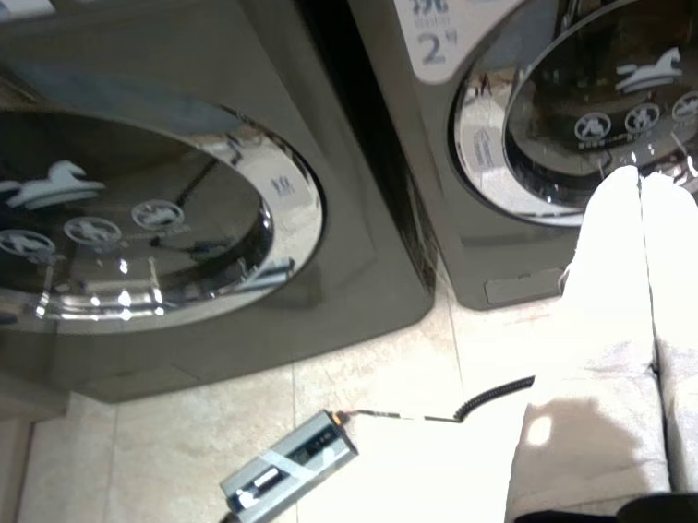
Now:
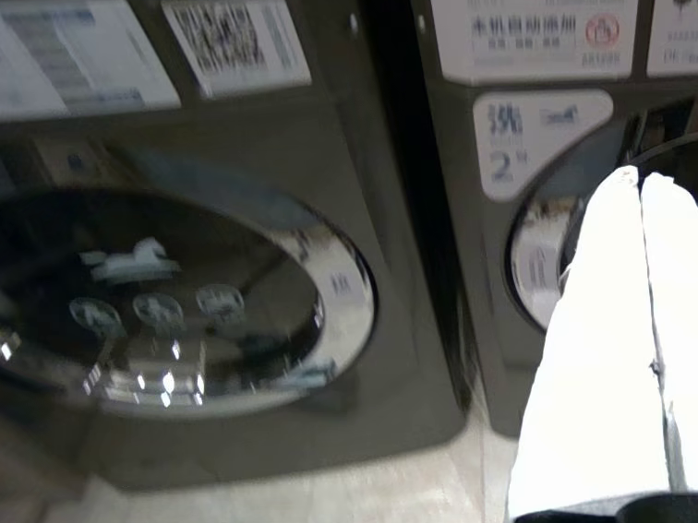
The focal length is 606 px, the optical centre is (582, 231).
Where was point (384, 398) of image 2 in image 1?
[348, 287]
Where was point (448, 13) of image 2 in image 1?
out of view
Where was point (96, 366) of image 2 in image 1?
[44, 293]
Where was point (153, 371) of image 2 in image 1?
[105, 290]
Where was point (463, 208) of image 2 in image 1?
[398, 96]
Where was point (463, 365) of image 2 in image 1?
[422, 248]
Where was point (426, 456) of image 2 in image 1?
[398, 335]
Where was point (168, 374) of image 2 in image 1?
[123, 291]
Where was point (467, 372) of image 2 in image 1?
[428, 253]
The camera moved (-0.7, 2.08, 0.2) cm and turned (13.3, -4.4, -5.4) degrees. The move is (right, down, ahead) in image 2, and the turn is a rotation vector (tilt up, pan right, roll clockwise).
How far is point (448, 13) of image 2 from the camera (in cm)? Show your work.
Match in image 1: out of view, so can't triangulate
Depth by eye ≈ 56.0 cm
